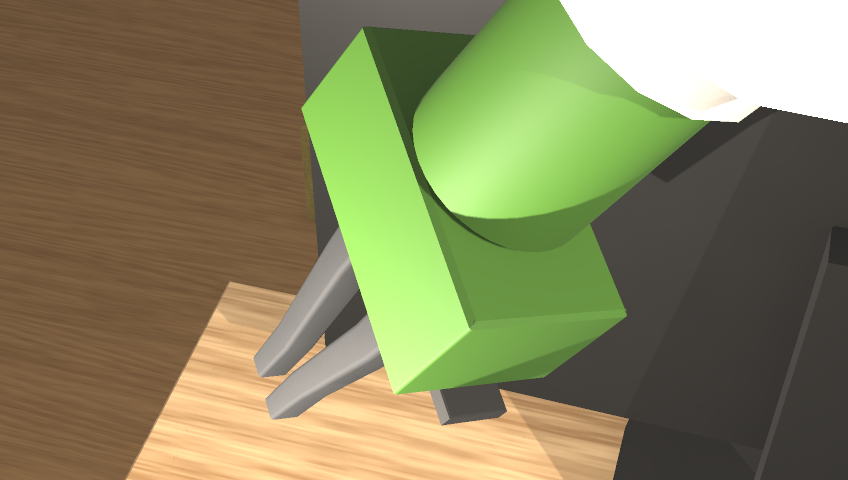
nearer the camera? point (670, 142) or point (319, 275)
point (670, 142)
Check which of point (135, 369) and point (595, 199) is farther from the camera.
point (135, 369)
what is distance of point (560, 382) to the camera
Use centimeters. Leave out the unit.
77.1
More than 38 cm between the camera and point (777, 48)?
nope
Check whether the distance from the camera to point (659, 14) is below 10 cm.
nope
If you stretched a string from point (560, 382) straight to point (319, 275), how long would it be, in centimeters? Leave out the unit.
34.1
